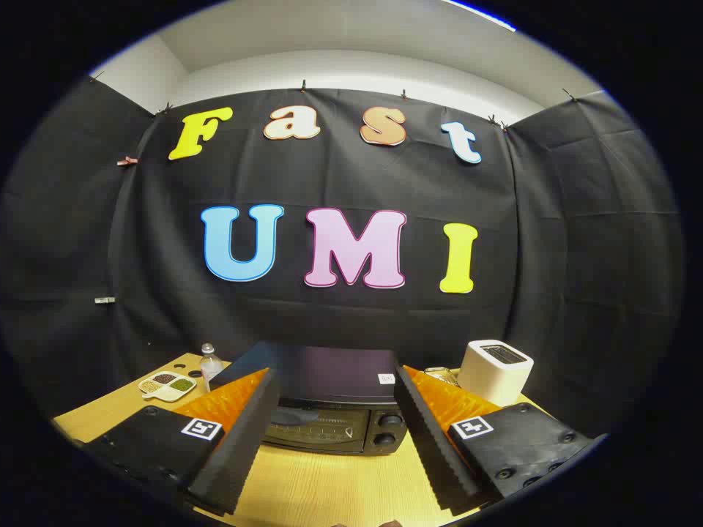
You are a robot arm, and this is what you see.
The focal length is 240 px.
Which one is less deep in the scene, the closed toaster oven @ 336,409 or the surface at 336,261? The closed toaster oven @ 336,409.
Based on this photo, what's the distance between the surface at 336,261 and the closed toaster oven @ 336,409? 61.6 cm.
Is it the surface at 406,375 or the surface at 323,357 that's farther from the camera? The surface at 323,357.
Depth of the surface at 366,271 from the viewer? 85.9 cm.
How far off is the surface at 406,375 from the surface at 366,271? 73.5 cm.
